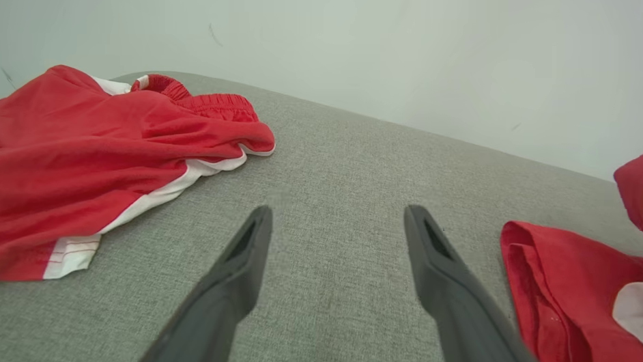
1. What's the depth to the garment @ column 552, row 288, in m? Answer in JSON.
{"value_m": 0.190}
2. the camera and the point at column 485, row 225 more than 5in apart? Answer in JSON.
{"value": true}
